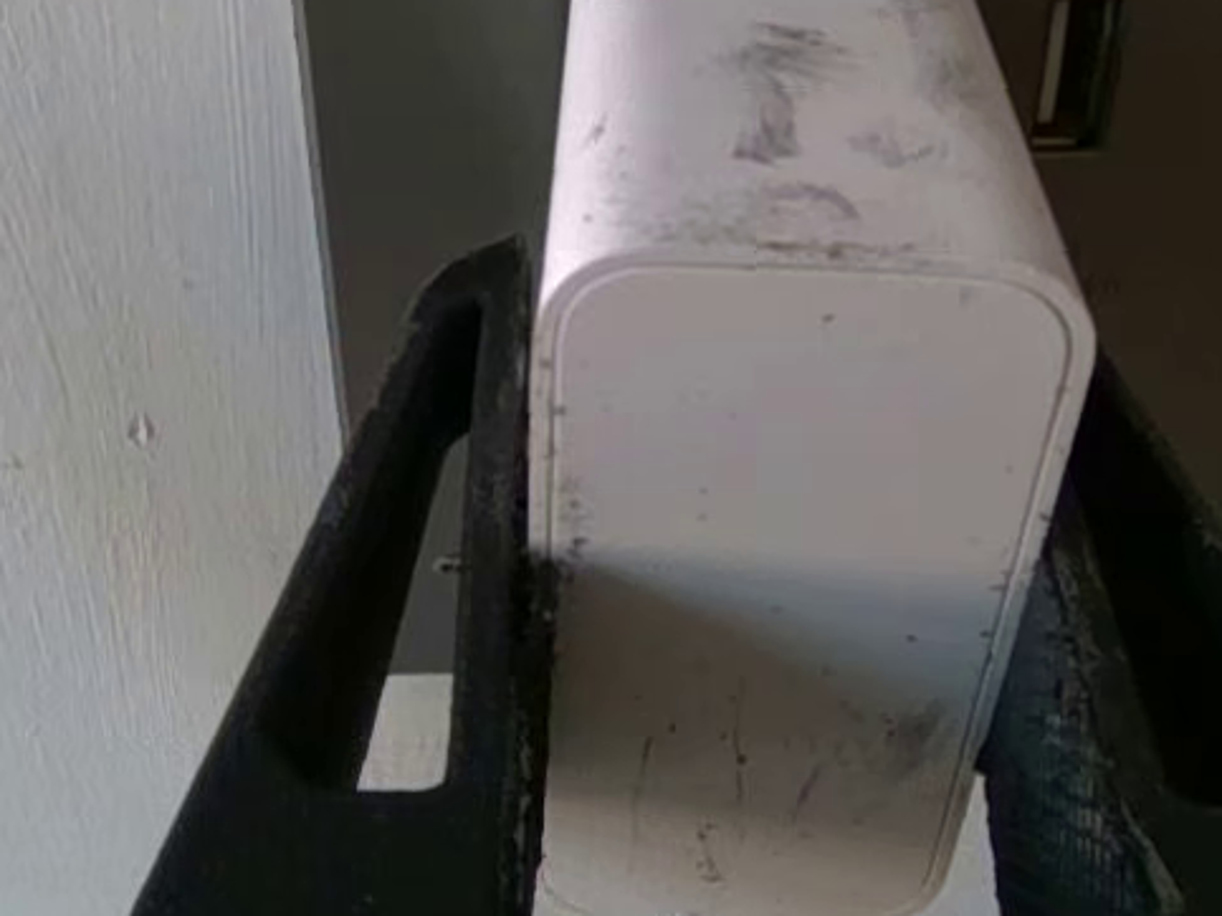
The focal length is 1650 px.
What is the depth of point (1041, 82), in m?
0.14
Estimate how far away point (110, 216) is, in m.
0.15
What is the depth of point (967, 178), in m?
0.10
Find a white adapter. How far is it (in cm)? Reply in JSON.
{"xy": [813, 317], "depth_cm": 9.0}
